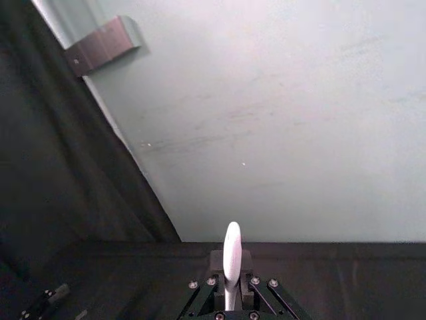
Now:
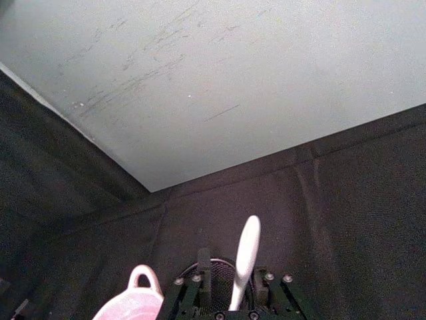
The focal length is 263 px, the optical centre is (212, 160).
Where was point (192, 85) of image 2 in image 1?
[249, 156]
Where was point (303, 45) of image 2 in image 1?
[354, 152]
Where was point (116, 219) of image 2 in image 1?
[158, 257]
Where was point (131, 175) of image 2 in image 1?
[166, 214]
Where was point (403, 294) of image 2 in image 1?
out of view
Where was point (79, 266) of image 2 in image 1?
[116, 290]
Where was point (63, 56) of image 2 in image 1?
[151, 106]
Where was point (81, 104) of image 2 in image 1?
[148, 144]
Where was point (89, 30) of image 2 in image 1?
[180, 94]
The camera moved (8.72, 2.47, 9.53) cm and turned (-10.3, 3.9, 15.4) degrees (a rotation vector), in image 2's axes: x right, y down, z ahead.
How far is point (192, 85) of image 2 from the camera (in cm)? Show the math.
In image 1: (249, 156)
Lens distortion: small
Corrected for the turn = (249, 156) rotated by (10.3, -3.9, -15.4) degrees = (223, 101)
Disparity in x = 223 − 192 = 31 px
Pixels from centre = 223 − 212 = 11 px
Depth = (focal length × move right − pixels from centre × move ahead) ÷ disparity = (263 × 8.72 − 11 × 9.53) ÷ 31 = (2293.36 − 104.83) ÷ 31 = 2188.53 ÷ 31 = 70.6 cm
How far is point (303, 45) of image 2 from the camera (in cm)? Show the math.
In image 1: (354, 152)
Lens distortion: small
Corrected for the turn = (354, 152) rotated by (10.3, -3.9, -15.4) degrees = (323, 70)
Disparity in y = 70 − 45 = 25 px
Pixels from centre = 70 − 160 = -90 px
Depth = (focal length × move down − pixels from centre × move ahead) ÷ disparity = (263 × 2.47 − (-90) × 9.53) ÷ 25 = (649.61 − (-857.7)) ÷ 25 = 1507.31 ÷ 25 = 60.3 cm
